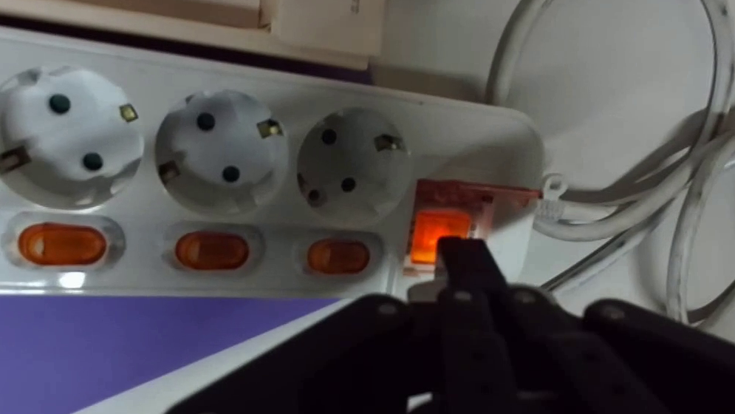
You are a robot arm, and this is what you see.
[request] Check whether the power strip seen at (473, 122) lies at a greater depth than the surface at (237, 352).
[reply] No
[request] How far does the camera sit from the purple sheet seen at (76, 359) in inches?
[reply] 7.9 inches
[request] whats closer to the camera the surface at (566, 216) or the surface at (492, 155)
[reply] The surface at (492, 155)
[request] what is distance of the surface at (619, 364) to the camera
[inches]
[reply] 3.8 inches
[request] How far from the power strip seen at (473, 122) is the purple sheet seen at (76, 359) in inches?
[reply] 6.7 inches
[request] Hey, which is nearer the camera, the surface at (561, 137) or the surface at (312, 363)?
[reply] The surface at (312, 363)
